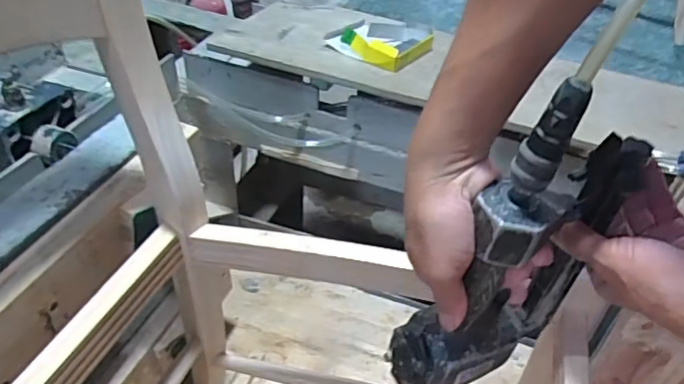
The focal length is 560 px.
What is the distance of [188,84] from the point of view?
92.6 cm

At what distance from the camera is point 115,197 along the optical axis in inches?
23.18

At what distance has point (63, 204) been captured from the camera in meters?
0.559

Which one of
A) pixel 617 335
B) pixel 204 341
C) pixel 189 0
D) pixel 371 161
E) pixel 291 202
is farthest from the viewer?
pixel 189 0

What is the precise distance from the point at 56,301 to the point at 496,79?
0.442 metres

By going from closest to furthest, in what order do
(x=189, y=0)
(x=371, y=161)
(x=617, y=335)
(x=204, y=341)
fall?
(x=617, y=335)
(x=204, y=341)
(x=371, y=161)
(x=189, y=0)

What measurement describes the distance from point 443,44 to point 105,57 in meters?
0.606

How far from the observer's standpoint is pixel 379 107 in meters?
0.824

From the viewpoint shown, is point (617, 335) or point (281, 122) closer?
point (617, 335)

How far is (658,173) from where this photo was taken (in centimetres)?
40.4

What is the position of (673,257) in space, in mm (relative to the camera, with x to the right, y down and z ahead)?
(219, 43, 351)

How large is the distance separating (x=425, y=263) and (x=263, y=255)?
247 millimetres

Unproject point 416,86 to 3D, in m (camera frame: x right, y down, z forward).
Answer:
(0.108, -0.151, 0.800)

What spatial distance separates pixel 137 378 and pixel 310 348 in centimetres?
31.1

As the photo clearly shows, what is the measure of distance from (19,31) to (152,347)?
44.7 centimetres

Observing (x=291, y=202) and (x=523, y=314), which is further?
(x=291, y=202)

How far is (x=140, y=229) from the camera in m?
0.589

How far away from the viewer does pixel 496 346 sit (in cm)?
45.5

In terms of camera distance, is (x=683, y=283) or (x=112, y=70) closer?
(x=683, y=283)

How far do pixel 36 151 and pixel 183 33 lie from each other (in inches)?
21.09

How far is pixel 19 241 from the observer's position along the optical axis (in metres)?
0.520

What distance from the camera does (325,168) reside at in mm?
937

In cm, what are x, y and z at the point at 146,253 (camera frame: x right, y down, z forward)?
(-19.3, 6.2, 56.7)
